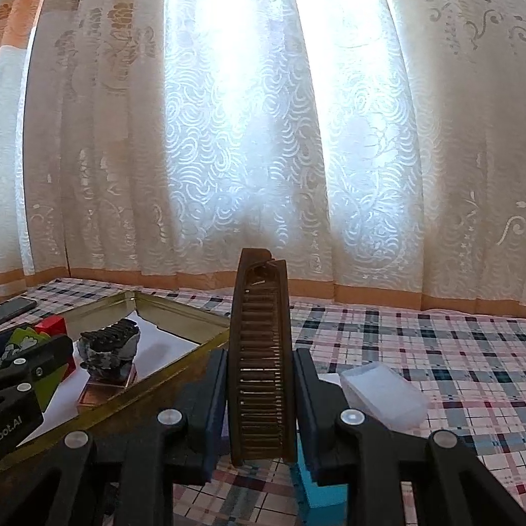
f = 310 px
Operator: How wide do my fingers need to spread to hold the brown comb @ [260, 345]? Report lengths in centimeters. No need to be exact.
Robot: Best guess: 2 cm.
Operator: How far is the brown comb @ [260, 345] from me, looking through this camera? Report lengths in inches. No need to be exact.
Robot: About 5 in.
